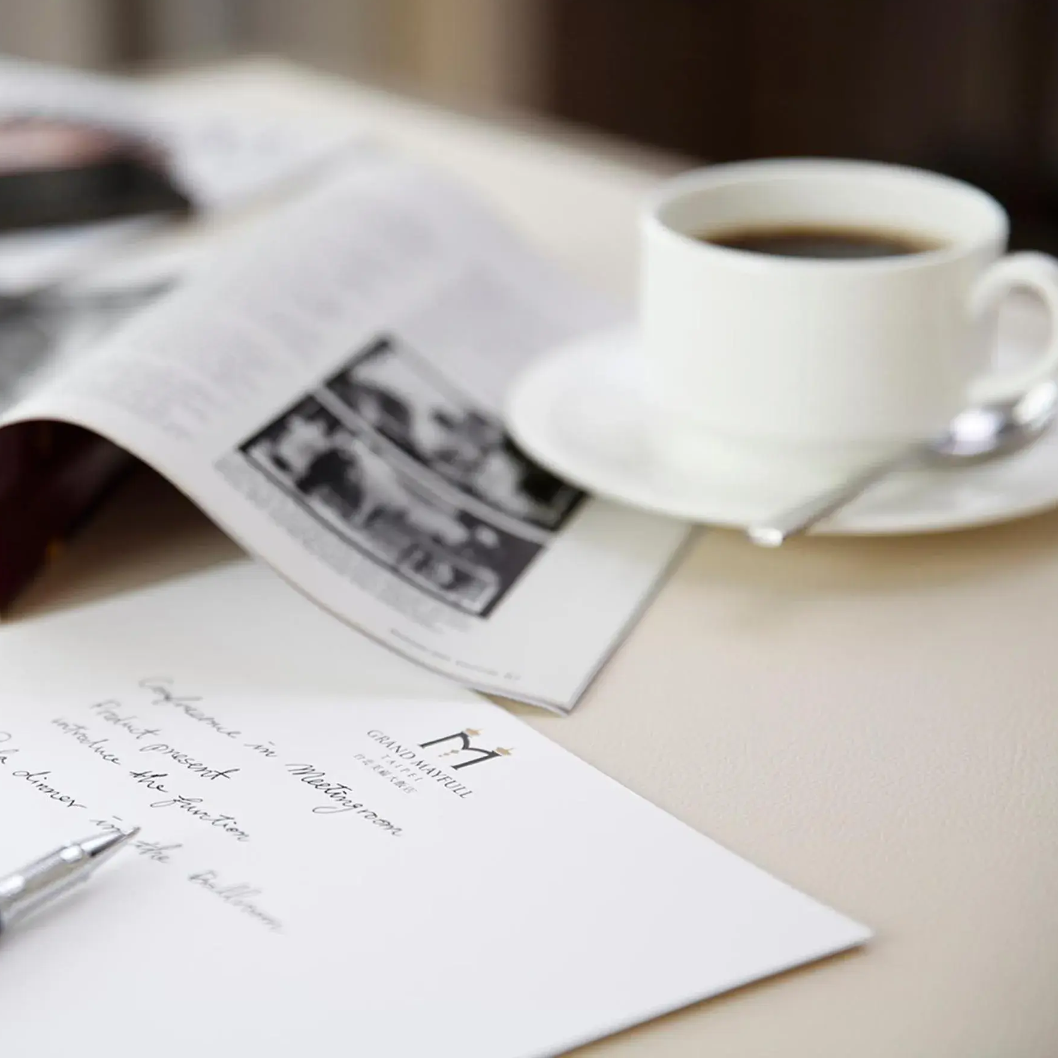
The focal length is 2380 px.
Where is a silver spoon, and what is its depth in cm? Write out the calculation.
Pixel: (939, 450)
Edge pixels: (750, 536), (1057, 398)
Size in pixels = √((1057 − 750)² + (536 − 398)²) = 337 px
True size ≈ 7.6 cm
Depth = focal length × true size ÷ size in pixels = 2380 × 7.6 ÷ 337 = 53.7 cm
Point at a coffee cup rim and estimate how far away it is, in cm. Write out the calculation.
Pixel: (821, 170)
Edge pixels: (644, 204), (1005, 222)
Size in pixels = √((1005 − 644)² + (222 − 204)²) = 361 px
True size ≈ 8.4 cm
Depth = focal length × true size ÷ size in pixels = 2380 × 8.4 ÷ 361 = 55.4 cm
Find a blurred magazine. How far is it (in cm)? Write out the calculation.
Pixel: (349, 434)
Edge pixels: (65, 370), (688, 533)
Size in pixels = √((688 − 65)² + (533 − 370)²) = 644 px
True size ≈ 14.2 cm
Depth = focal length × true size ÷ size in pixels = 2380 × 14.2 ÷ 644 = 52.5 cm
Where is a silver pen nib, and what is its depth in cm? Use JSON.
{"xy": [54, 874], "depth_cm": 40.6}
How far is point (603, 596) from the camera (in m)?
0.501
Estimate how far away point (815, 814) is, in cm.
43.1
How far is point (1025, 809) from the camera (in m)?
0.431
